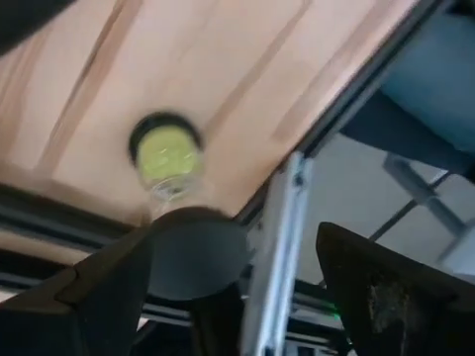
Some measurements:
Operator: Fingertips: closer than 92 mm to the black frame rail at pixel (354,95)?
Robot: No
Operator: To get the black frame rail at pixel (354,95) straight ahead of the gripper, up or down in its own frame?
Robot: Up
